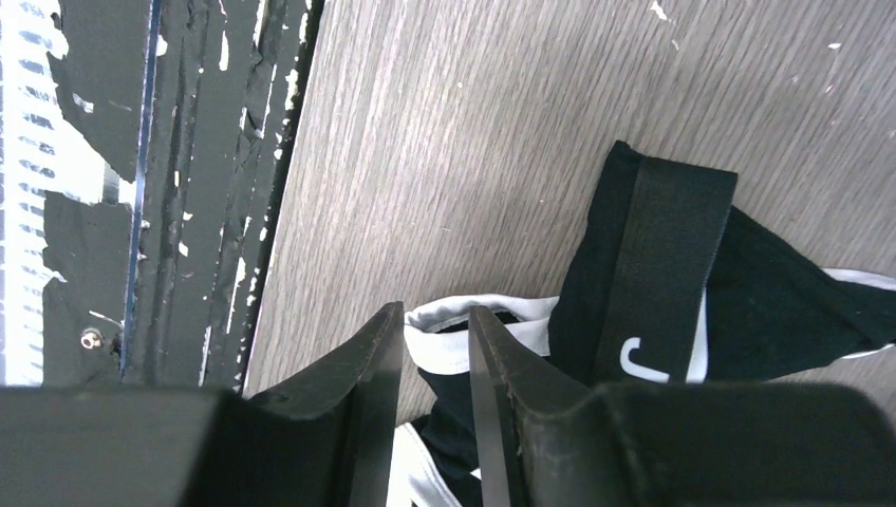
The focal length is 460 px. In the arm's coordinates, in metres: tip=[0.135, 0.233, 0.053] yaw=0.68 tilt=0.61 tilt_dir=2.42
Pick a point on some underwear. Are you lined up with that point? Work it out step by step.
Underwear: at (761, 296)
Going straight down, the gripper lands at: (447, 273)
Error right in the image ≈ 0.117 m
Error up in the image ≈ 0.001 m
Image right, in the arm's axes = (cos(yaw), sin(yaw)) = (cos(0.68), sin(0.68)) = (0.778, 0.629)
Image up, in the arm's axes = (-sin(yaw), cos(yaw)) = (-0.629, 0.778)
Move = error right × image right + error up × image up = 0.117 × (0.778, 0.629) + 0.001 × (-0.629, 0.778) = (0.090, 0.074) m
Target = tip + move = (0.135, 0.233) + (0.090, 0.074) = (0.225, 0.307) m
Distance to move = √(0.090² + 0.074²) = 0.117 m
Lined up (within 0.02 m)? 0.117 ≥ 0.02, so no
